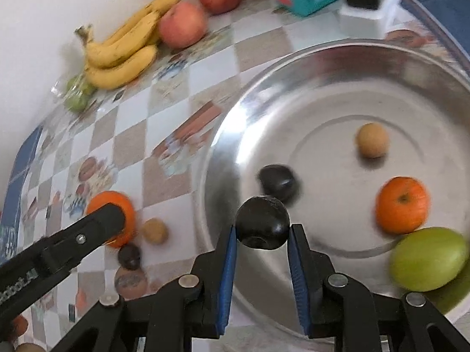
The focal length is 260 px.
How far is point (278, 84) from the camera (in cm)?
22.1
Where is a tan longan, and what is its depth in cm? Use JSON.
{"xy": [371, 139], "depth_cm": 17.0}
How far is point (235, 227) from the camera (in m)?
0.123
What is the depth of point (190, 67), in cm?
32.3
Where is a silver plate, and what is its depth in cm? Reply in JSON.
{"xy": [298, 116], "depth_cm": 22.5}
